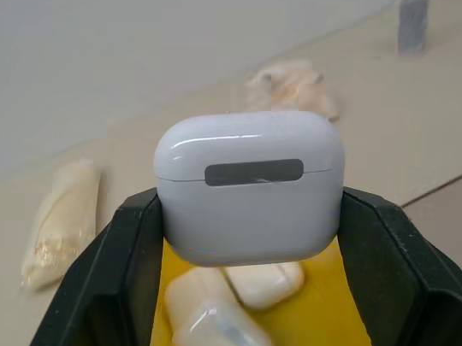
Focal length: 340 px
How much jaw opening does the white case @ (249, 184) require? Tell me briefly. About 4.7 centimetres, judging by the image.
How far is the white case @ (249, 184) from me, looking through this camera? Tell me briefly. Depth: 8.4 centimetres.
